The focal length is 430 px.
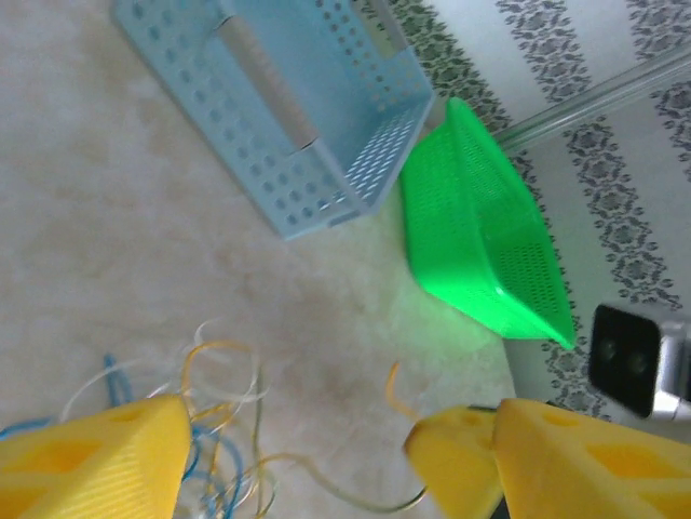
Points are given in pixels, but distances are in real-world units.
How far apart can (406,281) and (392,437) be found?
173 millimetres

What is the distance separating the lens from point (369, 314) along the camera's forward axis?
0.400m

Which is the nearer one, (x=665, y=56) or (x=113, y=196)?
(x=113, y=196)

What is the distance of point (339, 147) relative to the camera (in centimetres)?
43.6

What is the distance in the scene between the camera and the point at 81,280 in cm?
20.8

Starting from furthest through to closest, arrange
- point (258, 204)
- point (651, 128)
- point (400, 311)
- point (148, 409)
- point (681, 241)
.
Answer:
point (651, 128)
point (681, 241)
point (400, 311)
point (258, 204)
point (148, 409)

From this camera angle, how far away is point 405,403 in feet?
1.313

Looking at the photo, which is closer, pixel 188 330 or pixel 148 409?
pixel 148 409

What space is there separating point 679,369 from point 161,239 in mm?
256

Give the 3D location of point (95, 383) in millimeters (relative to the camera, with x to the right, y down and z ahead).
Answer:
(-115, 57, 199)

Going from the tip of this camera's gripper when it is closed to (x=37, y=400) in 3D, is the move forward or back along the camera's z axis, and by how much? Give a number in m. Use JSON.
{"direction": "forward", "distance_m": 0.086}

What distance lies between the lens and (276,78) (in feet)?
0.799

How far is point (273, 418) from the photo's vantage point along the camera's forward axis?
0.275m

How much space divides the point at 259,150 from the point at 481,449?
0.220m

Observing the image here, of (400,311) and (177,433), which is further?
(400,311)

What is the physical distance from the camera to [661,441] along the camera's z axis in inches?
2.79

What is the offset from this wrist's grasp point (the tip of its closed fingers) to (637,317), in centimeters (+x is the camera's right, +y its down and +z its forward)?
(12.3, -1.2, 8.0)

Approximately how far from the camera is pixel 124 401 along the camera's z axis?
0.207 metres

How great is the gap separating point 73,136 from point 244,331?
0.486 feet

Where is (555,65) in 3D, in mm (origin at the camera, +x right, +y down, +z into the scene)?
(341, -310, 660)

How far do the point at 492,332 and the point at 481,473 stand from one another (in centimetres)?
53.3

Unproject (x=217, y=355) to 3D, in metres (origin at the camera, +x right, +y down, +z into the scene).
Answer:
(-0.073, 0.056, 0.256)

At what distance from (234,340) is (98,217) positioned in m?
0.106

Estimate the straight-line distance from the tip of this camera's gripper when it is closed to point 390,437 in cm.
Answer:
29.9

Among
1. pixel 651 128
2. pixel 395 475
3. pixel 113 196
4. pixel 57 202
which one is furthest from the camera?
pixel 651 128

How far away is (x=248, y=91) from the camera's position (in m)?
0.256

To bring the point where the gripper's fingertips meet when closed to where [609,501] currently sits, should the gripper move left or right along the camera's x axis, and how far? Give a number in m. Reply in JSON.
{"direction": "right", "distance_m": 0.036}
